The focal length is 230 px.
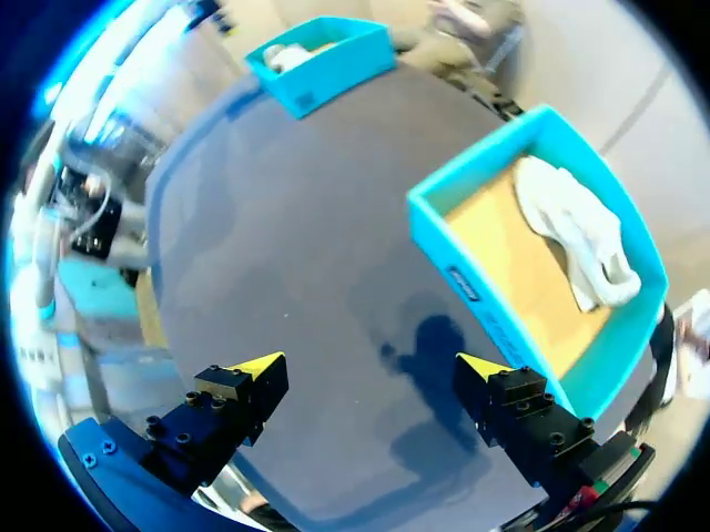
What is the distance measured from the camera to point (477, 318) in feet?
1.03

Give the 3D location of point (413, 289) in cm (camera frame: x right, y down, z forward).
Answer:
(6.4, 2.6, 34.9)

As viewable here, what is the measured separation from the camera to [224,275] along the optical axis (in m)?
0.42

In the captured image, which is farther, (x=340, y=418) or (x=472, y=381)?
(x=340, y=418)

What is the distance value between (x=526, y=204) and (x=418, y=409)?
367mm

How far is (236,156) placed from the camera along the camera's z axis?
481 millimetres

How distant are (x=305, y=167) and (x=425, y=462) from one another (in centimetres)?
59.8

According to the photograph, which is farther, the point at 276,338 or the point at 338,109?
the point at 338,109

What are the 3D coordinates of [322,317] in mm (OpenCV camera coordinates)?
(-78, 73, 369)

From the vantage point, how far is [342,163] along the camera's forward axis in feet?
1.35

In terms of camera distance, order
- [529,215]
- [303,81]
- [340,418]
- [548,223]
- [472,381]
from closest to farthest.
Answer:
[472,381]
[548,223]
[529,215]
[340,418]
[303,81]

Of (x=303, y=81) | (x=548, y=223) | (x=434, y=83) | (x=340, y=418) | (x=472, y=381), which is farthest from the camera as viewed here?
(x=434, y=83)

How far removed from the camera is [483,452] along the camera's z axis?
10.97 inches

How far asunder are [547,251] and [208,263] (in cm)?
68.0

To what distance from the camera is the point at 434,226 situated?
0.740 feet

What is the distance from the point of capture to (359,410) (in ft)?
1.09

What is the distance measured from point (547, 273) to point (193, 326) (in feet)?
2.39

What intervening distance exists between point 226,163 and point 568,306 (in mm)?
821

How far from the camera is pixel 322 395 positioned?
34.8 centimetres

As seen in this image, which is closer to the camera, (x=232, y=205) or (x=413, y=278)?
(x=413, y=278)

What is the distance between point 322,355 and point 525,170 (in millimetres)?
441

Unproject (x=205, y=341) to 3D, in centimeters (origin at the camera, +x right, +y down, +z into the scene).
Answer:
(-36.8, 15.5, 41.0)

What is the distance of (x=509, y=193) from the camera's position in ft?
1.10
